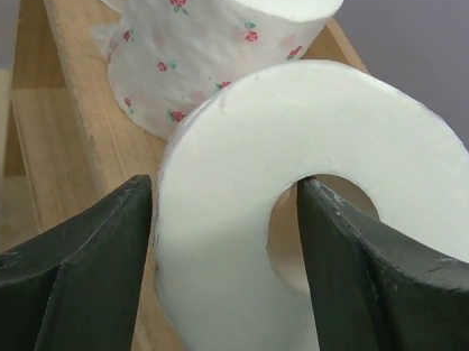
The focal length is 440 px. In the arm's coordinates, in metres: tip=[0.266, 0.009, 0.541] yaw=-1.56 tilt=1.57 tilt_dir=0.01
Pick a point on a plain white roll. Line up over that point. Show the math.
Plain white roll: at (352, 139)
Spot straight below the gripper: (222, 177)
Gap right in the picture ≈ 0.028 m
Gap up in the picture ≈ -0.001 m
Picture right, in the arm's axes = (cos(yaw), sin(yaw)) = (cos(-1.56), sin(-1.56)) = (0.011, -1.000)
Picture up, in the arm's axes = (-sin(yaw), cos(yaw)) = (1.000, 0.011)
Move = gap right * picture right + gap up * picture up = 0.028 * (0.011, -1.000) + (-0.001) * (1.000, 0.011) = (-0.001, -0.028) m
Target = tip + move = (0.266, 0.009) + (-0.001, -0.028) = (0.265, -0.019) m
Length of the move = sqrt((-0.001)^2 + (-0.028)^2) = 0.028 m
Lined up before moving (within 0.02 m)? 0.028 >= 0.02, so no
